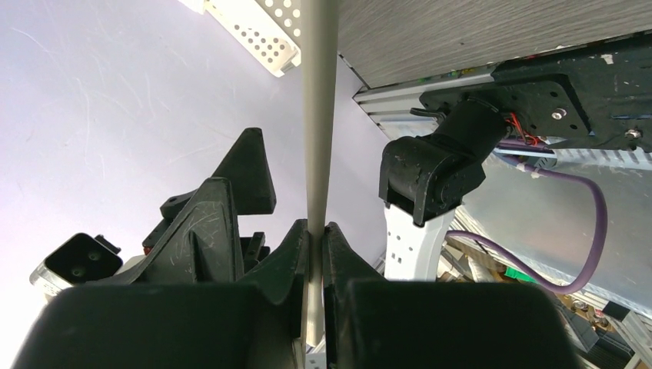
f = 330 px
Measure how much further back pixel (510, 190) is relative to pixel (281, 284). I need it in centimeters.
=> 42.2 cm
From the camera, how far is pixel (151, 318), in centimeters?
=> 3.2 cm
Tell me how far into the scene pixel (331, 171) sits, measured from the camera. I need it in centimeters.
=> 66.7 cm
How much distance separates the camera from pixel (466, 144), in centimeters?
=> 33.7 cm
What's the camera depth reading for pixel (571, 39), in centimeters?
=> 24.3 cm
